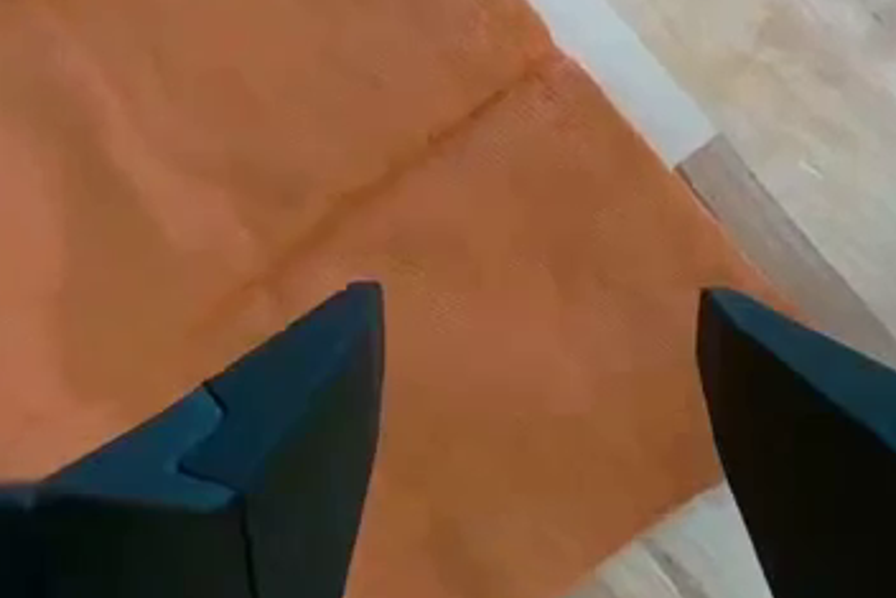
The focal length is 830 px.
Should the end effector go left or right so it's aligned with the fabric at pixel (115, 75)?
Should be left.

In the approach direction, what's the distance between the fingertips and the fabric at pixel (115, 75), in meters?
Around 0.145 m forward.

